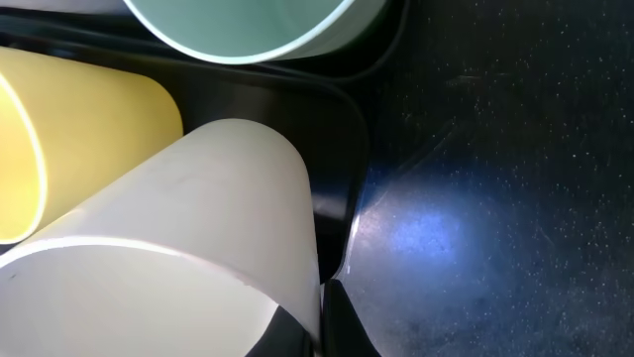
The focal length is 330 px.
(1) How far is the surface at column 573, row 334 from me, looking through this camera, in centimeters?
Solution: About 14.8 cm
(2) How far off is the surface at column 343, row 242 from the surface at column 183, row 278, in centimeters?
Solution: About 8.7 cm
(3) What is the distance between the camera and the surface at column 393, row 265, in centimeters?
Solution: About 16.4 cm
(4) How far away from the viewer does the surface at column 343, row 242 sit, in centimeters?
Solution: About 16.8 cm
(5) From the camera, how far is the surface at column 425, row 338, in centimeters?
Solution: About 16.9 cm
